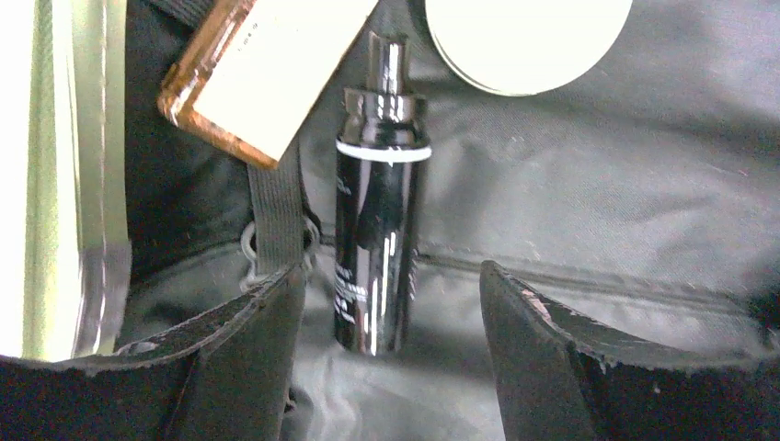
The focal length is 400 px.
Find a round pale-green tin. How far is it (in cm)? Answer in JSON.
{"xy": [529, 41], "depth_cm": 15.1}
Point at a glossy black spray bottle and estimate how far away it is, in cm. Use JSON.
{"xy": [377, 239], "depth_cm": 15.9}
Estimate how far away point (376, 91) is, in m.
0.144
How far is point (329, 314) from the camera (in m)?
0.202
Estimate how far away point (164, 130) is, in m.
0.127
